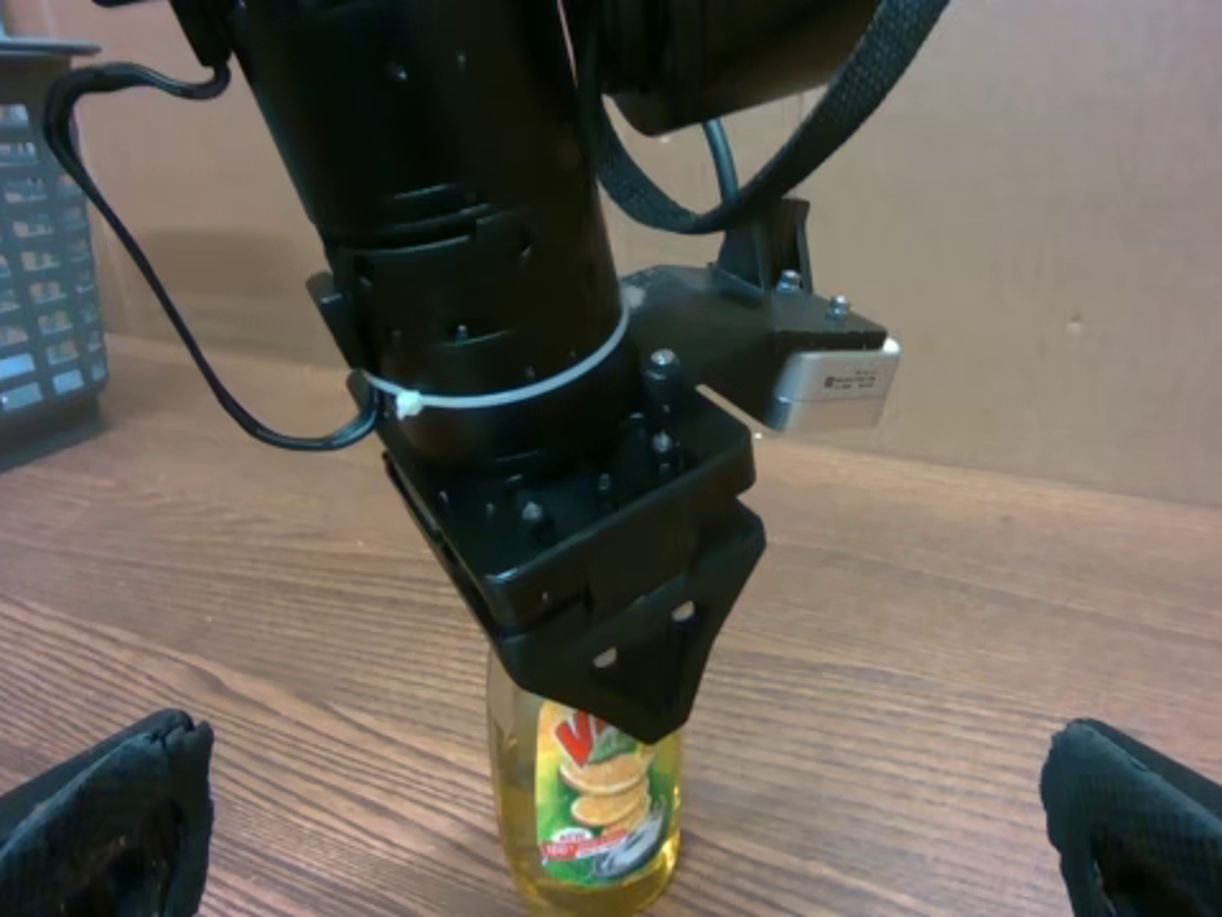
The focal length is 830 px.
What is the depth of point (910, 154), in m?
0.541
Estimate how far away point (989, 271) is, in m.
0.548
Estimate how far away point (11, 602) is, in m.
0.444
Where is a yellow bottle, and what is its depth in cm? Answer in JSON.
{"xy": [589, 785], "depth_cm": 24.6}
